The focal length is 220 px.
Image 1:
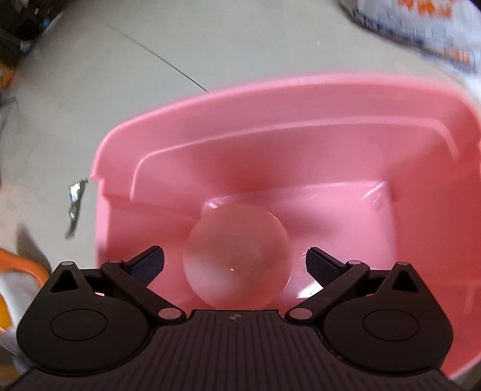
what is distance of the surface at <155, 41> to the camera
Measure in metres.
0.328 m
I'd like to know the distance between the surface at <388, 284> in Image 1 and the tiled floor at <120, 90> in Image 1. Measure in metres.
0.406 m
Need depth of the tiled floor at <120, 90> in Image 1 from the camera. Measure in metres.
0.308 m
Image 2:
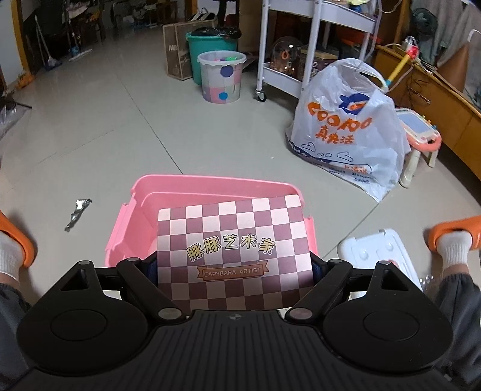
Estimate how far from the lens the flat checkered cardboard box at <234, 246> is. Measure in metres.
0.112 m
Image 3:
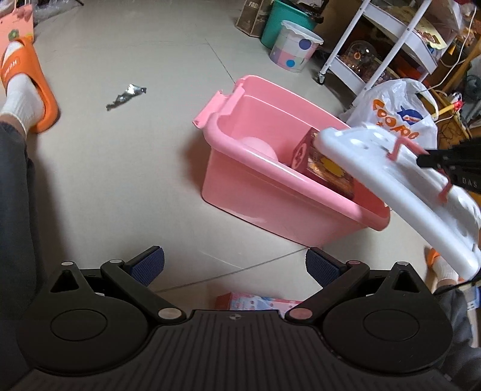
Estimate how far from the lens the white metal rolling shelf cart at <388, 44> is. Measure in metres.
0.873 m
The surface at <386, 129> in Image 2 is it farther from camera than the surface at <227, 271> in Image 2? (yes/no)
yes
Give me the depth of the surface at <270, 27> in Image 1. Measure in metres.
0.274 m
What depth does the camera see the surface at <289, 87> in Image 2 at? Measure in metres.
0.726 m
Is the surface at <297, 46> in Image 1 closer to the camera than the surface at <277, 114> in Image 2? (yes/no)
yes
